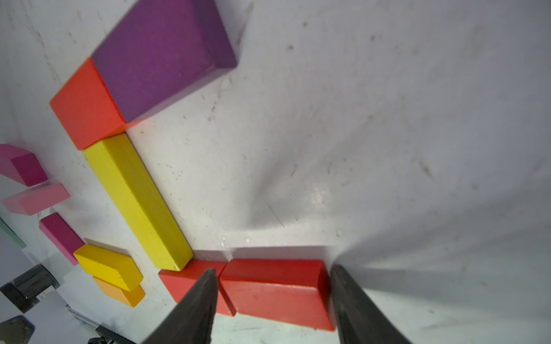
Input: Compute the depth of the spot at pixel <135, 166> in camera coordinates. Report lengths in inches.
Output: 4.6
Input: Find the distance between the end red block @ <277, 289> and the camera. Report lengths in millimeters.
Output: 97
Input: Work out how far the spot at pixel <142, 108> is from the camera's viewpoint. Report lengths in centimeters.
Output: 8.2
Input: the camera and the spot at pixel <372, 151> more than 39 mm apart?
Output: yep
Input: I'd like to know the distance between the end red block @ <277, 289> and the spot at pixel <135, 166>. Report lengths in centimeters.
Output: 10.5
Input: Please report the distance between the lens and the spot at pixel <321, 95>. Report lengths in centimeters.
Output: 6.7
